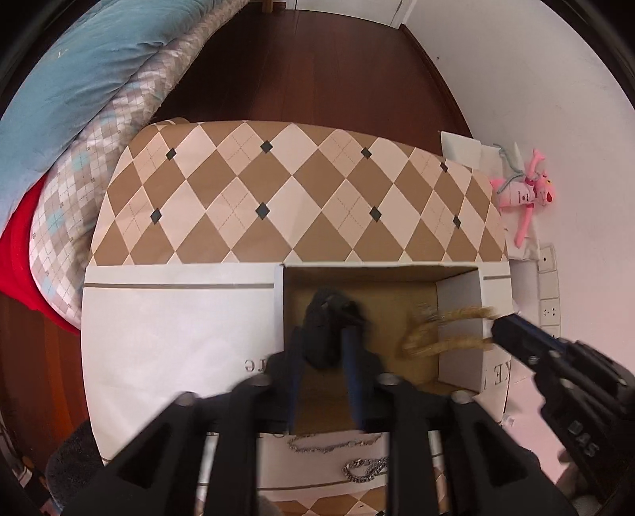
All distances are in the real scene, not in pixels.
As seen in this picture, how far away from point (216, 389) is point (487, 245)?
38.1 centimetres

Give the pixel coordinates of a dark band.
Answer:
(327, 318)

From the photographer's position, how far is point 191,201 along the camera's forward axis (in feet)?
0.752

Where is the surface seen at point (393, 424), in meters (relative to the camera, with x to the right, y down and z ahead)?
(0.023, 0.048, 0.062)

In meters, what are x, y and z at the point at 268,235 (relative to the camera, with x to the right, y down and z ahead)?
(-0.051, -0.033, 0.237)

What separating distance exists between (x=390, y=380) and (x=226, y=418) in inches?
2.32

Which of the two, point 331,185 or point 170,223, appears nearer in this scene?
point 170,223

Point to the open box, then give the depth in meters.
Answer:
(460, 326), 0.211 meters

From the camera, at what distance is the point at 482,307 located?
0.183 m

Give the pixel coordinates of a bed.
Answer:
[91, 91]

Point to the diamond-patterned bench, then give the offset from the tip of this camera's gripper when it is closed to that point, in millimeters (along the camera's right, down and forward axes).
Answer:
[301, 187], offset (-19, -124, 122)

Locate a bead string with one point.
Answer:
(436, 334)

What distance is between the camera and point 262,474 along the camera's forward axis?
186 mm

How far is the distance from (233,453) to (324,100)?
1.114 metres

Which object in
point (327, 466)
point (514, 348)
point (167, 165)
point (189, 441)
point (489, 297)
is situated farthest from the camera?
point (489, 297)

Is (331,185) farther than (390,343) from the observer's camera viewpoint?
Yes

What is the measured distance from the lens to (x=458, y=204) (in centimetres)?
29.0

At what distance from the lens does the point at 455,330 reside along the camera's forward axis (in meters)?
0.219

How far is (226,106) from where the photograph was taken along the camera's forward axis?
76.9 centimetres

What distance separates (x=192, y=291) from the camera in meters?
0.214

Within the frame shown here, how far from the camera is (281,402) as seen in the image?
74 mm

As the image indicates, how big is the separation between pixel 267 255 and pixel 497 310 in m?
0.309
